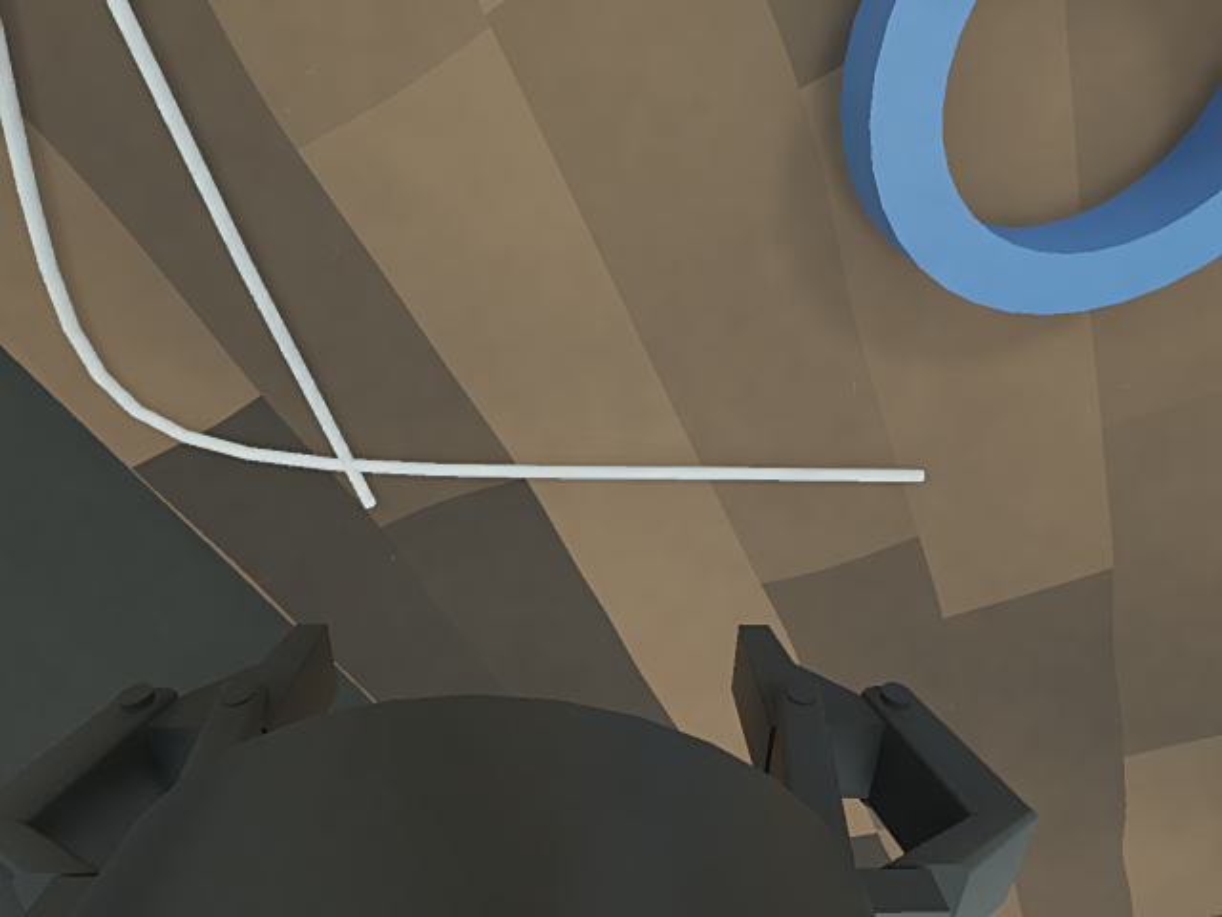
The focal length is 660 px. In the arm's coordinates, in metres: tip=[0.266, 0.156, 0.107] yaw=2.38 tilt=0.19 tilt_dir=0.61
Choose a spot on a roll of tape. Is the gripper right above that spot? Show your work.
Roll of tape: pixel (1041, 258)
Spot straight below the gripper: (572, 398)
Gap right in the picture ≈ 0.115 m
Gap up in the picture ≈ 0.055 m
Picture right, in the arm's axes = (cos(yaw), sin(yaw)) = (cos(2.38), sin(2.38)) = (-0.724, 0.690)
Picture up, in the arm's axes = (-sin(yaw), cos(yaw)) = (-0.690, -0.724)
Move = gap right × picture right + gap up × picture up = 0.115 × (-0.724, 0.690) + 0.055 × (-0.690, -0.724) = (-0.121, 0.040) m
Target = tip + move = (0.266, 0.156) + (-0.121, 0.040) = (0.145, 0.196) m
Length of the move = √((-0.121)² + 0.040²) = 0.127 m
Lined up (within 0.02 m)? 0.127 ≥ 0.02, so no
